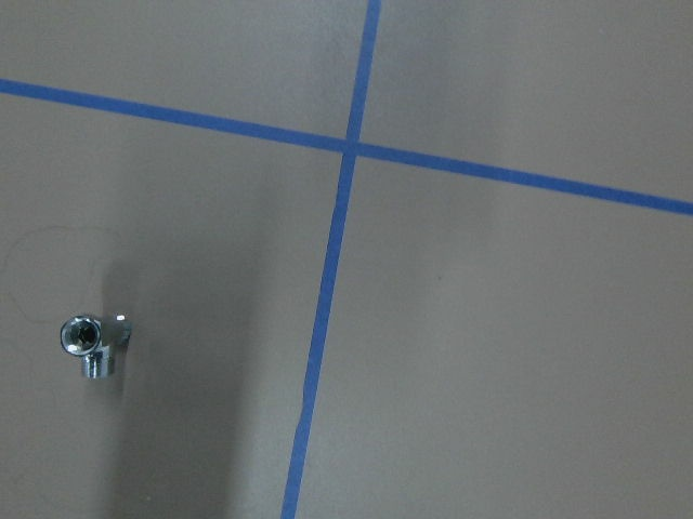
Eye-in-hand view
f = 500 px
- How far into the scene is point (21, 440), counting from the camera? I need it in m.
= 0.352
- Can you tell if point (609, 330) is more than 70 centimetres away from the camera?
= no
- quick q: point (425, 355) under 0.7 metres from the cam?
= yes
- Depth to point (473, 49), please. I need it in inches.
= 14.9
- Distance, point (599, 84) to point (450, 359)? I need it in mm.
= 239
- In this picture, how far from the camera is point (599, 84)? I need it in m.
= 0.382
